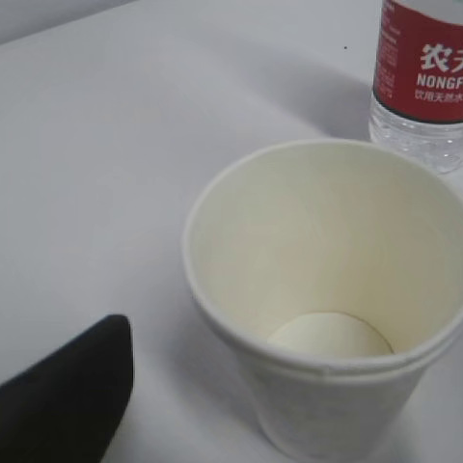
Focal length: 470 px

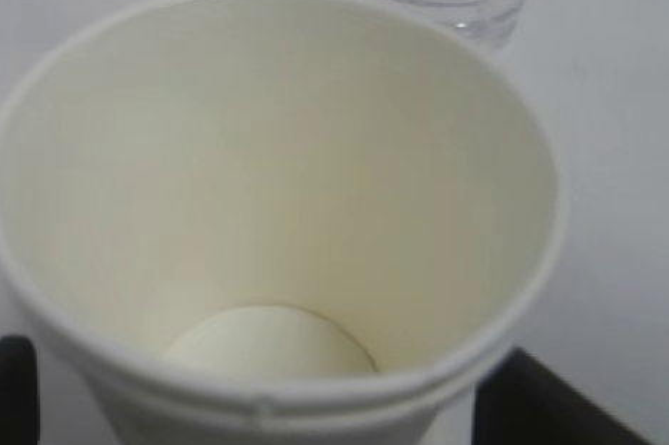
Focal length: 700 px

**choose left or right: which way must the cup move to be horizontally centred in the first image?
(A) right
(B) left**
(B)

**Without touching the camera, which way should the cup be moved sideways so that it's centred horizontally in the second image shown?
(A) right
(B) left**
(A)

